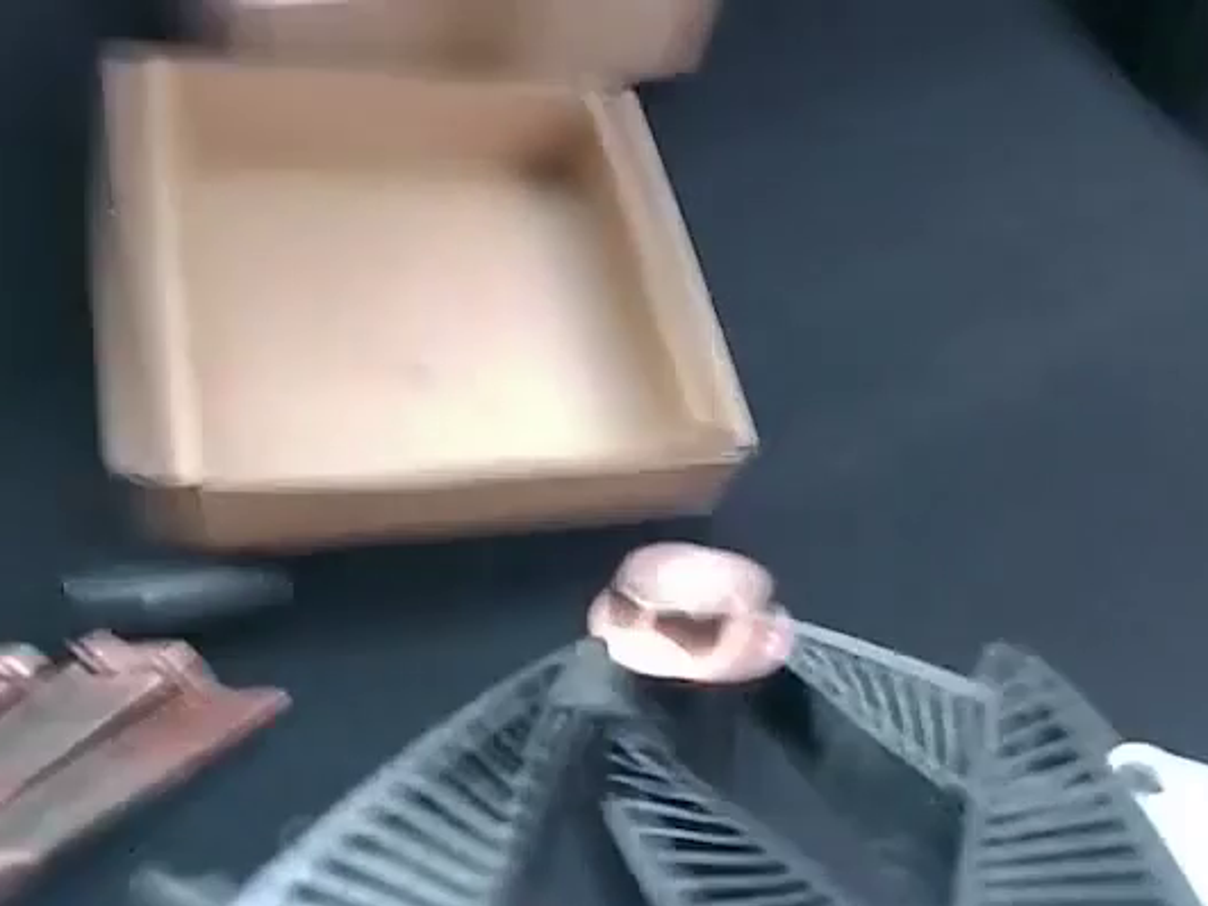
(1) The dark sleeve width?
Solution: 15 millimeters
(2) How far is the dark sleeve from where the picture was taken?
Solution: 250 millimeters
